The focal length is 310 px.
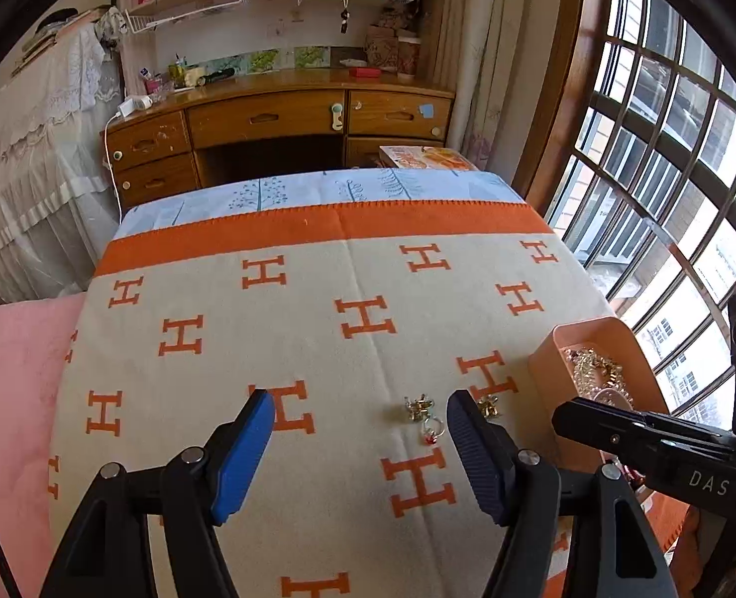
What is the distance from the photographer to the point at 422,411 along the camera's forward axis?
21.0 centimetres

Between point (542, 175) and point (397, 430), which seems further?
point (542, 175)

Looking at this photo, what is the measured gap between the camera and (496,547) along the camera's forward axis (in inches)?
5.94

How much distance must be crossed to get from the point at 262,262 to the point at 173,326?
0.379 ft

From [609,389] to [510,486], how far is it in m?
0.236

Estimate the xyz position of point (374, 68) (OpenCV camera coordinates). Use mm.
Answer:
(32, -807, 848)

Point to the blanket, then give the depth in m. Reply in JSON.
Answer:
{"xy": [308, 288], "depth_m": 0.294}

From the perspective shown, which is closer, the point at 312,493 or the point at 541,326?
the point at 312,493

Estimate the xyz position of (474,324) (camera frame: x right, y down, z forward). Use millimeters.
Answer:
(103, 24, 281)

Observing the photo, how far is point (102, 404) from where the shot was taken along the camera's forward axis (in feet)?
0.617

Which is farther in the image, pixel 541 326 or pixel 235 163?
pixel 235 163

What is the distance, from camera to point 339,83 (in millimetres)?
747

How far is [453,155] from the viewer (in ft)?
2.652

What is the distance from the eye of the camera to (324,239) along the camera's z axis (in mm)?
343

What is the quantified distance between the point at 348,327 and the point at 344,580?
20.6cm

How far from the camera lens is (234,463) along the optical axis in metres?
0.071

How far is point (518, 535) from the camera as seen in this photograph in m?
0.044

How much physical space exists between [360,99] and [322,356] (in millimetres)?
849
